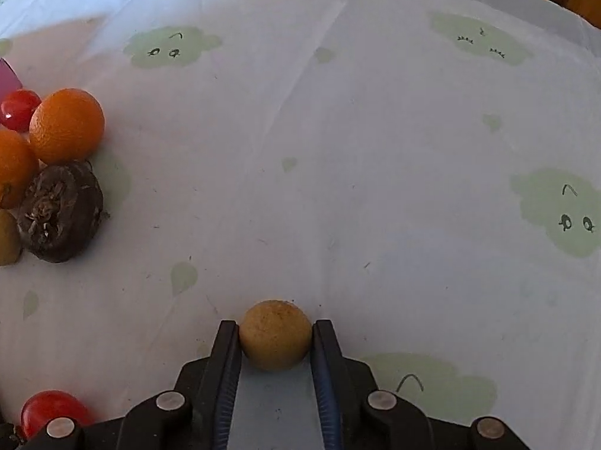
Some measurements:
From the camera, how far is the small tan round fruit located at 274,330, in mm? Reply in plain English. Answer: The depth is 108 mm.
Looking at the picture, what's the actual width of the small tan round fruit located at 274,330, in mm? Reply in plain English. Answer: Approximately 23 mm.
Camera distance of the red tomato located at 50,405, in mm? Reply in plain English. Answer: Roughly 99 mm.
